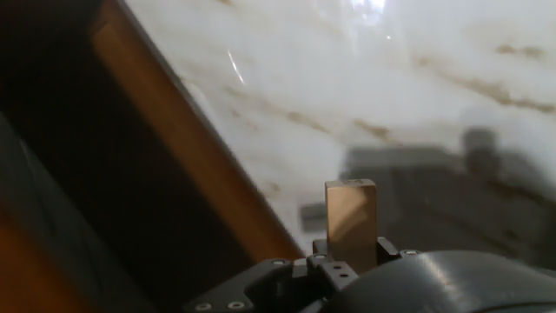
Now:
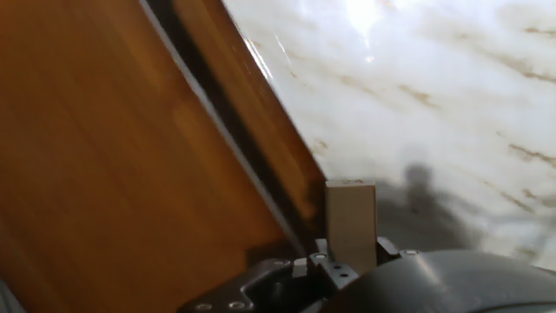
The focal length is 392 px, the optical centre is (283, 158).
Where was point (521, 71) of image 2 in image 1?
[496, 98]
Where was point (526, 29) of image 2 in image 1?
[500, 49]
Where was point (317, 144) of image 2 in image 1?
[268, 188]
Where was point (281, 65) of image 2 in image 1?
[221, 103]
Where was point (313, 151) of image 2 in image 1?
[264, 195]
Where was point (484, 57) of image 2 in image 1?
[449, 84]
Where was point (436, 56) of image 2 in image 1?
[393, 85]
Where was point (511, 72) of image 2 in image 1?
[483, 100]
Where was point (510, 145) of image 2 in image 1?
[487, 183]
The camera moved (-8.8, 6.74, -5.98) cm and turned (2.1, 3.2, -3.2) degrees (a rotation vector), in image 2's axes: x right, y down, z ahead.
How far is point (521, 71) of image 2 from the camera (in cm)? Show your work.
Match in image 1: (496, 98)
Lens distortion: small
With the camera's turn undone = (496, 98) rotated by (-2.1, -3.2, 3.2) degrees = (470, 125)
Disparity in y = 125 - 71 = 54 px
Pixels from centre = 125 - 158 = -33 px
Depth = (focal length × move down - pixels from centre × move ahead) / disparity = (392 × 6.74 - (-33) × (-5.98)) / 54 = (2642.08 - 197.34) / 54 = 2444.74 / 54 = 45.3 cm
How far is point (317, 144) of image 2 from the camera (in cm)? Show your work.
Match in image 1: (268, 188)
Lens distortion: small
With the camera's turn undone = (268, 188) rotated by (-2.1, -3.2, 3.2) degrees = (244, 201)
Disparity in x = 244 - 317 = -73 px
Pixels from centre = 244 - 283 = -39 px
Depth = (focal length × move right - pixels from centre × move ahead) / disparity = (392 × (-8.8) - (-39) × (-5.98)) / (-73) = (-3449.6 - 233.22) / (-73) = -3682.82 / (-73) = 50.4 cm
